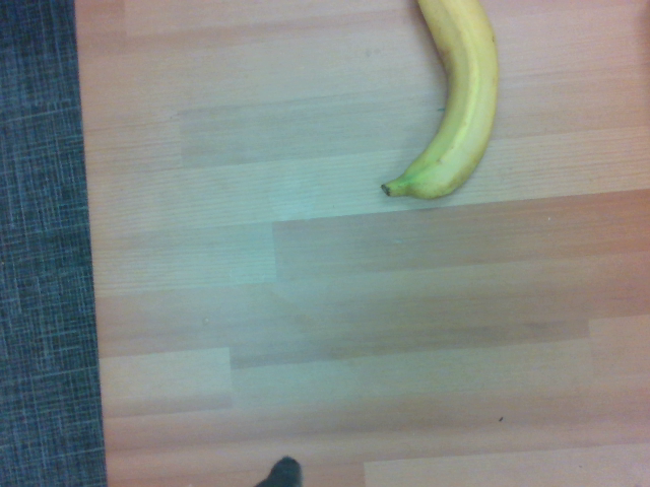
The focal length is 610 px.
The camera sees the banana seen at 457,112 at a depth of 415 mm.
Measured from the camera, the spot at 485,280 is 434 mm away.
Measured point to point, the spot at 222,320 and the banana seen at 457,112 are 218 mm apart.
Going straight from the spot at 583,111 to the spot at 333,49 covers 182 mm.
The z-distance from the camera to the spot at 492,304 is 433 mm.
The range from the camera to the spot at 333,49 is 446 mm.
